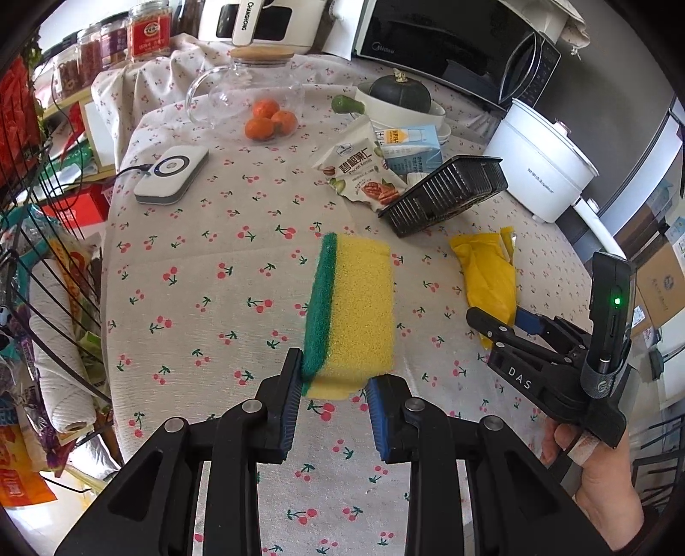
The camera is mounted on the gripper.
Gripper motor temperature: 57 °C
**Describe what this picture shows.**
A black gripper holds a yellow and green sponge over a table with a cherry-patterned cloth, with food packets, a glass pitcher and kitchen appliances around it, and a second gripper held by a hand on the right.

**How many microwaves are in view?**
One

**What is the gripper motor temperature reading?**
The gripper motor temperature is 57 °C.

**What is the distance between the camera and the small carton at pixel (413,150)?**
8.9 inches

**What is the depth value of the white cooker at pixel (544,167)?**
12.3 inches

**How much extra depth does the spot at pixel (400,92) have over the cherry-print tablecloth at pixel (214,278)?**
4.6 inches

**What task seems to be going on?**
Picking up a sponge

